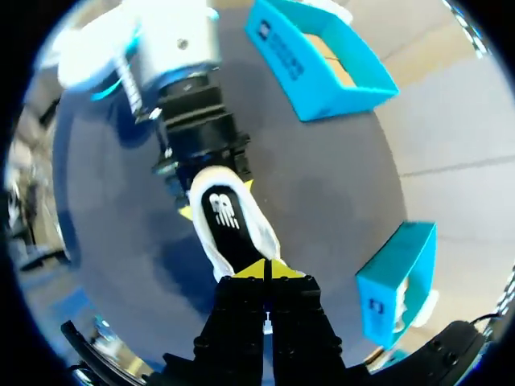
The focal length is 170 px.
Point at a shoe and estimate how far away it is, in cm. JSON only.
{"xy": [236, 235], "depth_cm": 25.2}
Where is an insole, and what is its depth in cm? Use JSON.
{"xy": [220, 204], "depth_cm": 24.5}
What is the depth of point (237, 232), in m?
0.25
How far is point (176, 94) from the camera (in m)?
0.13
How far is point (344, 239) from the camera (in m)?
0.37
